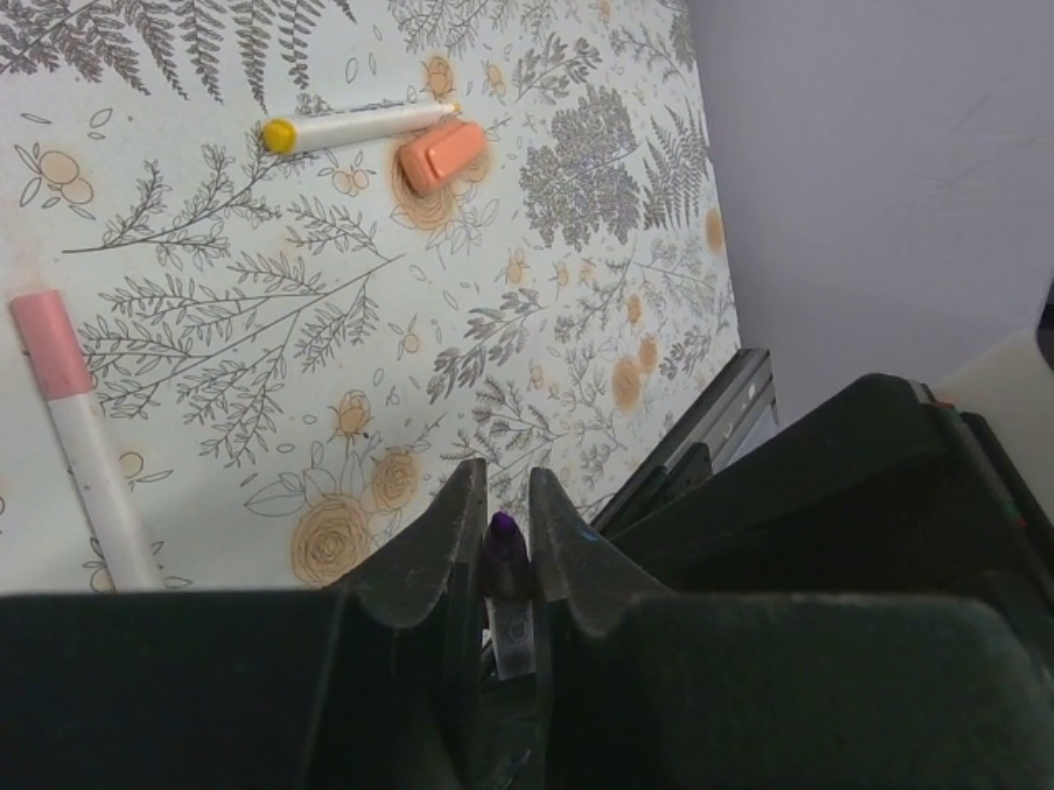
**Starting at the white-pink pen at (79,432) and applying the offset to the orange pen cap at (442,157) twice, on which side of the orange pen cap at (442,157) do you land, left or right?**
right

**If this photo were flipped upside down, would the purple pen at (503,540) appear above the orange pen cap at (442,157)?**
yes

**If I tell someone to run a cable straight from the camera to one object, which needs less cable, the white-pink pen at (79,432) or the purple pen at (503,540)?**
the purple pen

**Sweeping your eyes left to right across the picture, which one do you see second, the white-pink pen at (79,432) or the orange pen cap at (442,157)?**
the orange pen cap

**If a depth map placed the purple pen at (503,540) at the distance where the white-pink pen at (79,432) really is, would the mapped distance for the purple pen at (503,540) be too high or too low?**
too high

